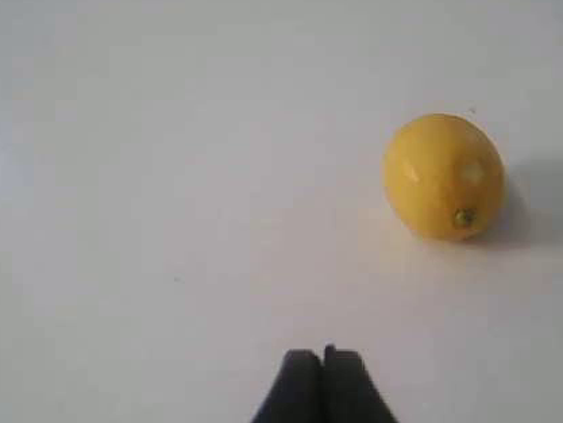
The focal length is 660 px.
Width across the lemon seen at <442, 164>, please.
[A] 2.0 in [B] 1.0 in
[A] 2.0 in
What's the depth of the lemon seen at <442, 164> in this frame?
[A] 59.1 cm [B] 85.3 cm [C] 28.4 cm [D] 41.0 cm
[C] 28.4 cm
